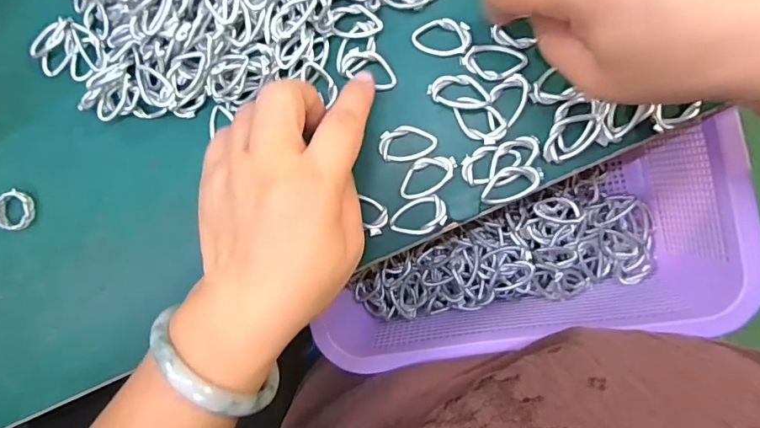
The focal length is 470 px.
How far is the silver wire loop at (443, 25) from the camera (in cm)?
25.7
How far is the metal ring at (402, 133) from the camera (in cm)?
26.0
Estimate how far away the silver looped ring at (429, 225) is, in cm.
25.8
